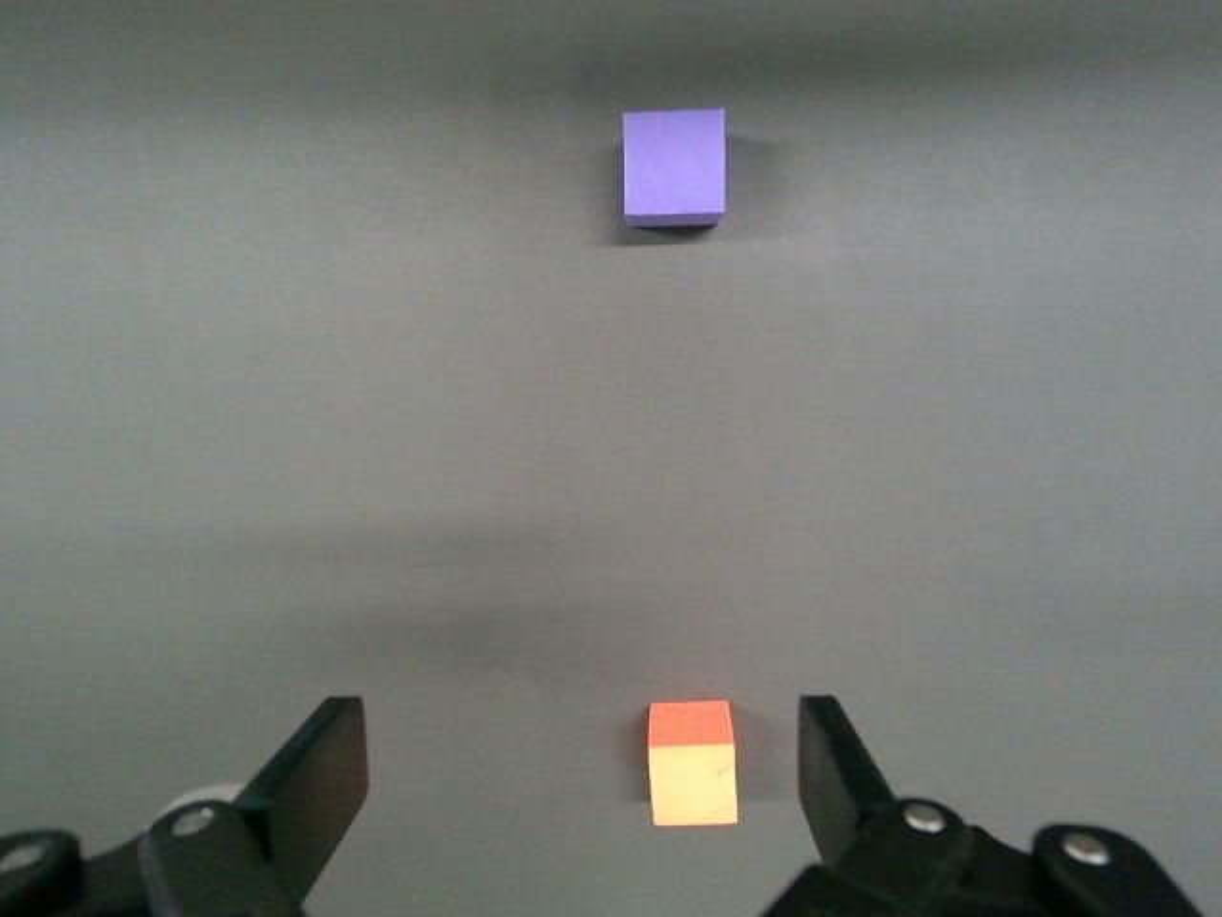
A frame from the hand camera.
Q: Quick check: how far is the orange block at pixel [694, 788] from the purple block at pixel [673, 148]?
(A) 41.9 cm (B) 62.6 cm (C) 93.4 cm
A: A
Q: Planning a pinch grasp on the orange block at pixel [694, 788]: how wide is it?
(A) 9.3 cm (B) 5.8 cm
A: B
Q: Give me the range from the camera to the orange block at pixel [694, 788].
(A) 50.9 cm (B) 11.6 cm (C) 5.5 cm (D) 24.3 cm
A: A
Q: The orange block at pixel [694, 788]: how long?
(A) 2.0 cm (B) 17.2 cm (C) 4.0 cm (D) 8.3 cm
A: D
